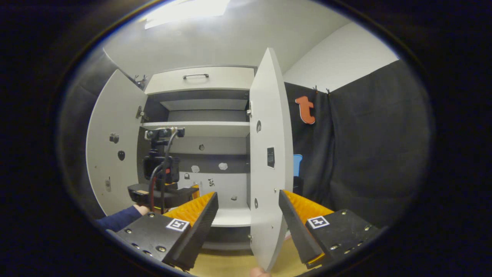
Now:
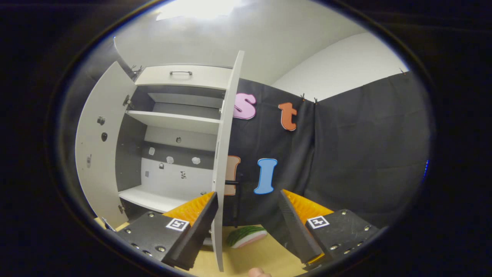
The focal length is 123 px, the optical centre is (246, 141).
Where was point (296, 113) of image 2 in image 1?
[312, 106]
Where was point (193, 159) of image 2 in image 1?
[220, 165]
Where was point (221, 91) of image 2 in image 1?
[242, 91]
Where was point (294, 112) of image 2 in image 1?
[311, 105]
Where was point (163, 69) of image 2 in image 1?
[174, 74]
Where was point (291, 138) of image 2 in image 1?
[312, 131]
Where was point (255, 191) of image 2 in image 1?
hidden
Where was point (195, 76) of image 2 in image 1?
[212, 78]
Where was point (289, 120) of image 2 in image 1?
[308, 114]
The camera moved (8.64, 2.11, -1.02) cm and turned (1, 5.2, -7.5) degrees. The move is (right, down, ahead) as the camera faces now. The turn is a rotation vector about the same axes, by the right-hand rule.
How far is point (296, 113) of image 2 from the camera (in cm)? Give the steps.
In image 1: (312, 106)
Lens distortion: too large to triangulate
Estimated depth ≈ 91.6 cm
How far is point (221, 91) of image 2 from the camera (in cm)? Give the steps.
In image 1: (242, 91)
Lens distortion: too large to triangulate
Estimated depth ≈ 50.1 cm
